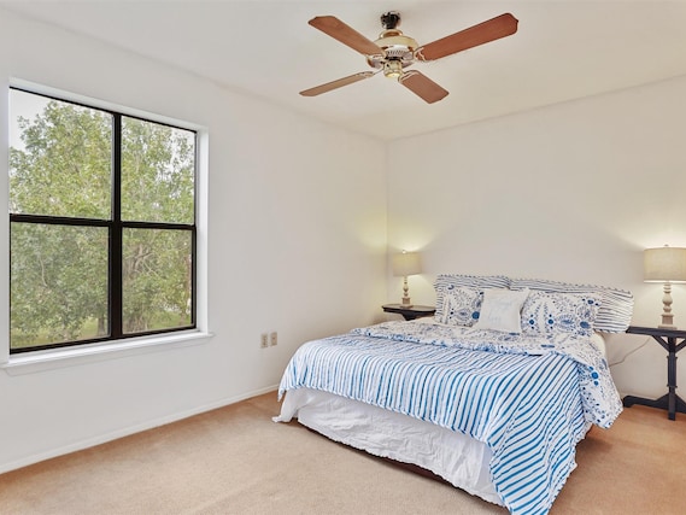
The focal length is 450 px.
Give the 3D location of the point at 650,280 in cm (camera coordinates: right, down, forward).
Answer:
(224, 17, 334)

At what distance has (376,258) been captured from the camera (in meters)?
5.09

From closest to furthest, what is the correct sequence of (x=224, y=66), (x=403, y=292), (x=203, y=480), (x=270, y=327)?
1. (x=203, y=480)
2. (x=224, y=66)
3. (x=270, y=327)
4. (x=403, y=292)

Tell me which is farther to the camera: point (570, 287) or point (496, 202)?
point (496, 202)

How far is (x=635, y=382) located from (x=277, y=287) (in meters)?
3.01

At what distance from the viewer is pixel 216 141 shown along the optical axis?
3.46 meters

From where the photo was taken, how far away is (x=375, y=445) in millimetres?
2609

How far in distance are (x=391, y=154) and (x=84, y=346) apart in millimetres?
3645

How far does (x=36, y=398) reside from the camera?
2540 mm

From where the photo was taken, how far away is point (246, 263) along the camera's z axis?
3.69 meters

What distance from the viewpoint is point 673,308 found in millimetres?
3470

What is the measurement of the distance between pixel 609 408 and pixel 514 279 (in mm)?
1709

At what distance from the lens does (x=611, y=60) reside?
309 cm

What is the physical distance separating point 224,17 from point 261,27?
0.21m

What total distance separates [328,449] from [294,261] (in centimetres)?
182

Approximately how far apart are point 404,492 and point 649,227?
9.37 feet

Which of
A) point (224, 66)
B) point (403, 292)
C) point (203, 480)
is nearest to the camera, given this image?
point (203, 480)

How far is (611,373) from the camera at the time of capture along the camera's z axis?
3.75 metres

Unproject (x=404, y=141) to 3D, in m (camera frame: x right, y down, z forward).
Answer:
(0.68, -1.29, 5.06)

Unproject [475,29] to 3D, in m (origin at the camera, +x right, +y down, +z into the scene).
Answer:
(0.59, -1.02, 2.03)

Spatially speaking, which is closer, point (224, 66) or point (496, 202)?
point (224, 66)

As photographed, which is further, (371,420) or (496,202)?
(496,202)

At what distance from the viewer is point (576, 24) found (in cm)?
260
